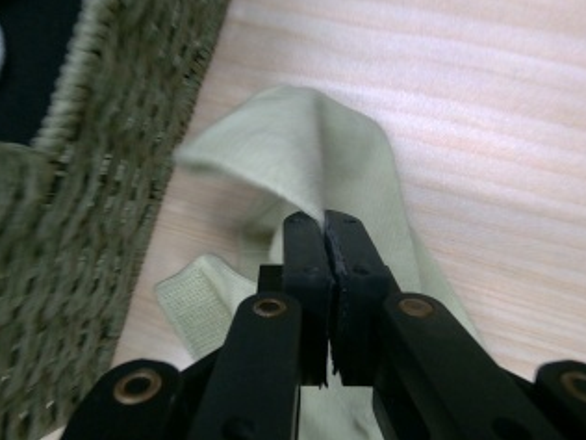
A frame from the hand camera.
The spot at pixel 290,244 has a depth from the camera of 0.092 m.
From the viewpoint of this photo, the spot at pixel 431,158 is 0.153 m away.
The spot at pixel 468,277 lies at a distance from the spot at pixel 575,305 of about 0.037 m.
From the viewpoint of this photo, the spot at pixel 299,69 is 0.162 m away.
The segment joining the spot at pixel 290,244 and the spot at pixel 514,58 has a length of 0.121 m.
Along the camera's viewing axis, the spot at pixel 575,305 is 0.143 m out.
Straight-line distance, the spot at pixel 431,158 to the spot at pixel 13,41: 0.181 m.
